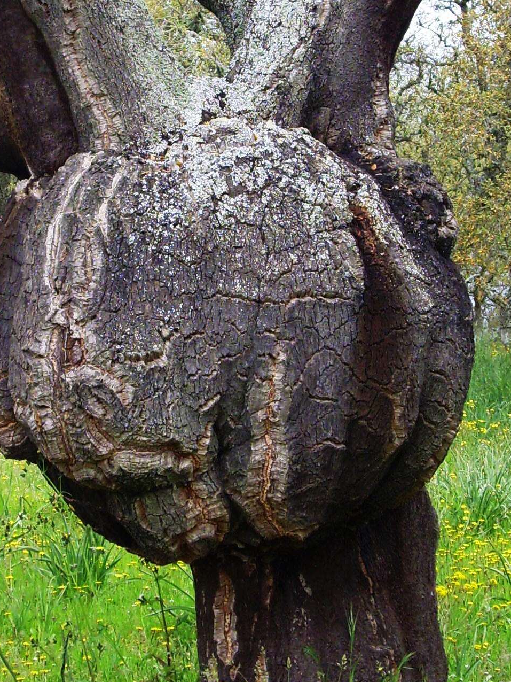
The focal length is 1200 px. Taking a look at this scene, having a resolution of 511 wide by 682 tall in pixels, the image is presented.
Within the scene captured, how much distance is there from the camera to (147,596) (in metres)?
5.55

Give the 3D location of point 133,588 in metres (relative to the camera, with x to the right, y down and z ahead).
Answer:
(-0.58, 1.16, 5.78)

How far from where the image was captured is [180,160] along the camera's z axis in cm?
323

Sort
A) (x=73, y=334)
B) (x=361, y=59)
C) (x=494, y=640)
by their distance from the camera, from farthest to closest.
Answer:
1. (x=494, y=640)
2. (x=361, y=59)
3. (x=73, y=334)

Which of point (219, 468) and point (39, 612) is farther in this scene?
point (39, 612)

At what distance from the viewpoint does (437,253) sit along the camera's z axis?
346 centimetres

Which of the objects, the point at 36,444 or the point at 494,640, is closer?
the point at 36,444

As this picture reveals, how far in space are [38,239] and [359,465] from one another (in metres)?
1.06

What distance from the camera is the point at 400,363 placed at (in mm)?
3219

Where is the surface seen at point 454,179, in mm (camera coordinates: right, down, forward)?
(2063, -1678, 12485)

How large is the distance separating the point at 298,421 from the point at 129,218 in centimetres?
68

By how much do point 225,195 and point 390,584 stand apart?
1334mm

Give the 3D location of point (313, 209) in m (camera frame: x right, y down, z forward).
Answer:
(0.15, -0.35, 3.17)

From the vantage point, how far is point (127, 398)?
3010 mm

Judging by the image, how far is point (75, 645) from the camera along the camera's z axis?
16.2ft

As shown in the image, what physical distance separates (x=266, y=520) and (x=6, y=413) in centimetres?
77

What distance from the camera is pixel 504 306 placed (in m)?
17.1

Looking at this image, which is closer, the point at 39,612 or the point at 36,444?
the point at 36,444

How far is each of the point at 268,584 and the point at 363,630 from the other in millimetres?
302

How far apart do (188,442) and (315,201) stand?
2.35 feet

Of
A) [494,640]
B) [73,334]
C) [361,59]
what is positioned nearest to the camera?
[73,334]

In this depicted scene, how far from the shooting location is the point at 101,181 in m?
3.22

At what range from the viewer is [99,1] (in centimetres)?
342
